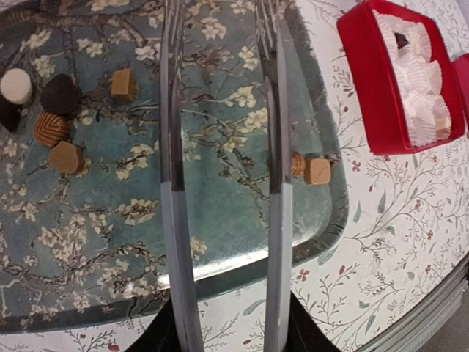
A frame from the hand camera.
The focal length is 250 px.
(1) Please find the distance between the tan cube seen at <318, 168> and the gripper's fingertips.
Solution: 0.164 metres
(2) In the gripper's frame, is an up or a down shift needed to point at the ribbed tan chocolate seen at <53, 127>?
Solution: up
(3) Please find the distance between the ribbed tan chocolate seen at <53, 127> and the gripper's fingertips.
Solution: 0.170 metres
